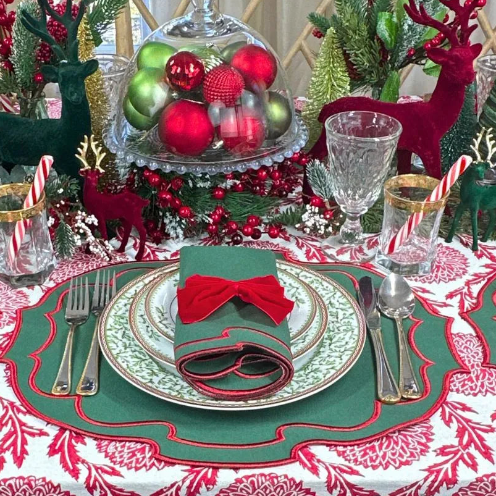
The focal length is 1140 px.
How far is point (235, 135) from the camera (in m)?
1.391
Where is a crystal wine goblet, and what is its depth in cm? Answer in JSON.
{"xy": [358, 173], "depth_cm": 134.8}
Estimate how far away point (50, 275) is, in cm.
132.7
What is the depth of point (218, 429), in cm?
107.7
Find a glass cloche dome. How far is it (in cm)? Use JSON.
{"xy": [206, 97], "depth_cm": 138.4}
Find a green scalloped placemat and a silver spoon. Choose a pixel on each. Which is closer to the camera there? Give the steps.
Green scalloped placemat: at (220, 428), depth ≈ 107.8 cm
Silver spoon: at (398, 311), depth ≈ 122.9 cm
Depths: 107.8 < 122.9
Closer: green scalloped placemat
